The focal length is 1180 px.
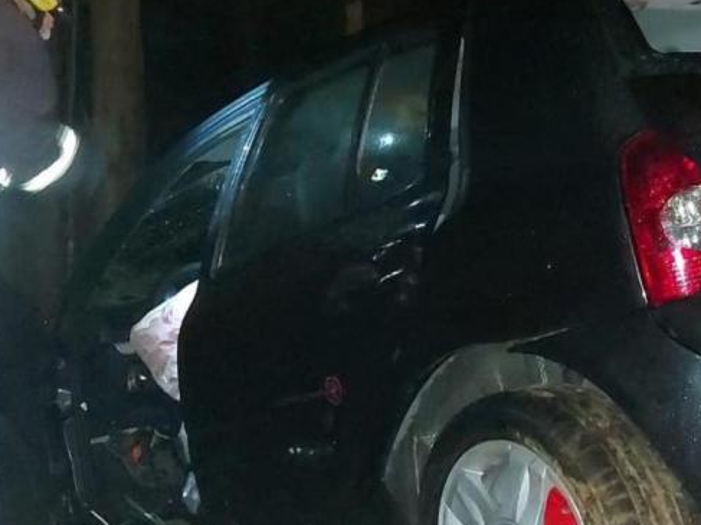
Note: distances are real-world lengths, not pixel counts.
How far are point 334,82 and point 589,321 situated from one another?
4.10 ft

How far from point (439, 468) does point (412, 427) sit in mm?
219

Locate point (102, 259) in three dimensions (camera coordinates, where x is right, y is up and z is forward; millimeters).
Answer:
(-798, 11, 3968)

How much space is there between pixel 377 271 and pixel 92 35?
18.0 ft

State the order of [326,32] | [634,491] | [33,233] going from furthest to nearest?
1. [326,32]
2. [33,233]
3. [634,491]

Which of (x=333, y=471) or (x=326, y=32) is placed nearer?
(x=333, y=471)

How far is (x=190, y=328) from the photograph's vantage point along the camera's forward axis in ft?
11.3

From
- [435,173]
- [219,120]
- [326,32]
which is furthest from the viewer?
[326,32]

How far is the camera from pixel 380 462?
2813 millimetres

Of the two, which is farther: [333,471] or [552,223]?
[333,471]

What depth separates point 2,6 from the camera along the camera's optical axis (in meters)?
3.07

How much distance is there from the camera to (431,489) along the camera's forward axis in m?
2.62

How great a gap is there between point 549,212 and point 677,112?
1.08 ft

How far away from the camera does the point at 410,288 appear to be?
105 inches

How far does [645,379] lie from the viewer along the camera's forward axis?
2.17 meters

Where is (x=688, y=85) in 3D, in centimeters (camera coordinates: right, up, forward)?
(66, 35, 223)

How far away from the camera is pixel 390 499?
9.43 feet

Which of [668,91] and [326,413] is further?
[326,413]

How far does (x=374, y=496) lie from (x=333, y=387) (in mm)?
283

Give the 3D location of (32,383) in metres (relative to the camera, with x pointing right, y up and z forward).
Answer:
(-0.99, -0.38, 3.86)

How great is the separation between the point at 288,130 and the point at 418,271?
876 millimetres

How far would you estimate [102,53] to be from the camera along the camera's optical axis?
772 centimetres

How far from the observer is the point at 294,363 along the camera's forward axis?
3.04 m
